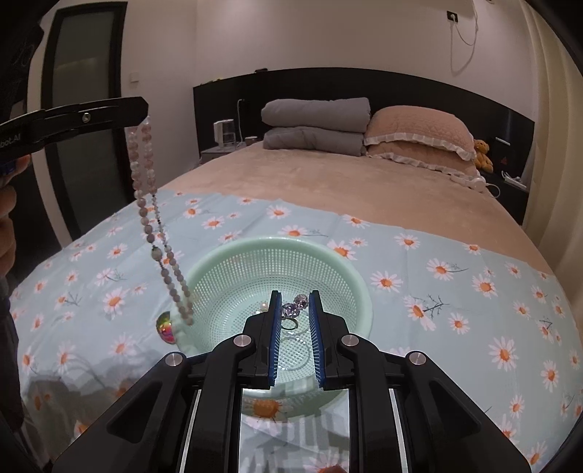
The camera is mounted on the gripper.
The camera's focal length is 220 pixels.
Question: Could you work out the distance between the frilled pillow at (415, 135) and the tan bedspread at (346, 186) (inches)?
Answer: 26.5 inches or so.

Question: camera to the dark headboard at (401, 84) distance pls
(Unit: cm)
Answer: Roughly 108.2 centimeters from the viewpoint.

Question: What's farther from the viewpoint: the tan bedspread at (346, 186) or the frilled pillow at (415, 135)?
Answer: That would be the frilled pillow.

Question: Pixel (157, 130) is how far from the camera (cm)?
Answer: Roughly 154.0 centimeters from the viewpoint.

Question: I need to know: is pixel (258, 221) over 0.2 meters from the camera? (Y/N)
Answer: Y.

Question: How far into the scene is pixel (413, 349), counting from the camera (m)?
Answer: Close to 0.227 meters.

